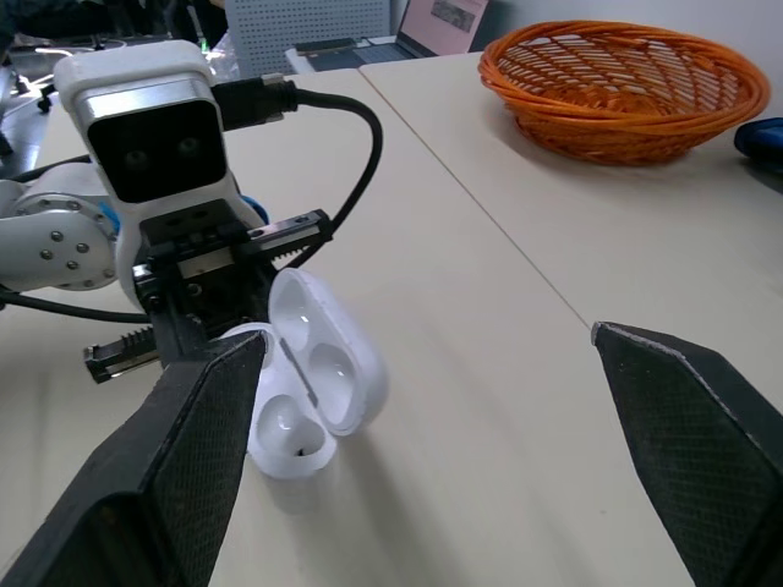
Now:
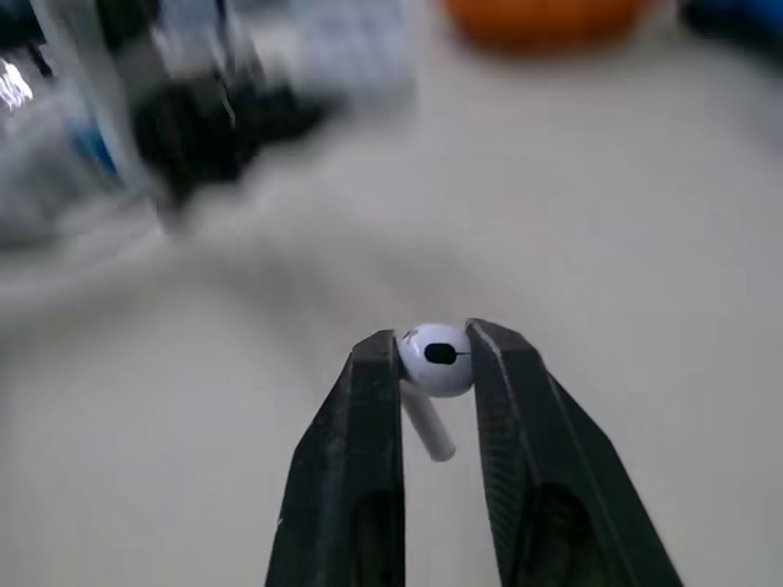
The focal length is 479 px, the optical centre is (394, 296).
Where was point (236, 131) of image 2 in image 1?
moved
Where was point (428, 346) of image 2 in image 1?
moved
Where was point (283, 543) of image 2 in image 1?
on the gripper
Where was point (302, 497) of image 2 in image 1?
on the gripper
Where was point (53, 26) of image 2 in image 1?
moved
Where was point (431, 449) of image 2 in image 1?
on the gripper
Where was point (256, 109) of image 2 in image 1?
moved
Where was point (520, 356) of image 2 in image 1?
on the gripper
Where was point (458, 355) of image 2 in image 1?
on the gripper
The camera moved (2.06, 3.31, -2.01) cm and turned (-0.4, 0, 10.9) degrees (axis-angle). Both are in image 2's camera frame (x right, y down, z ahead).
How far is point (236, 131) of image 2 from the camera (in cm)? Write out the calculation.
Same point in image 1: it moved, so can't triangulate
Depth by eye ≈ 21.7 cm
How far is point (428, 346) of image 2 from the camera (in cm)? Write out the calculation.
Same point in image 1: it moved, so can't triangulate
Depth by eye ≈ 9.5 cm
